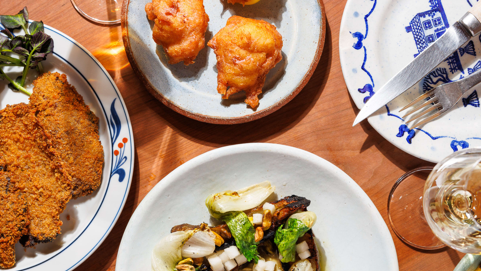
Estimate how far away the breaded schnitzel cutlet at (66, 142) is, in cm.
77.6
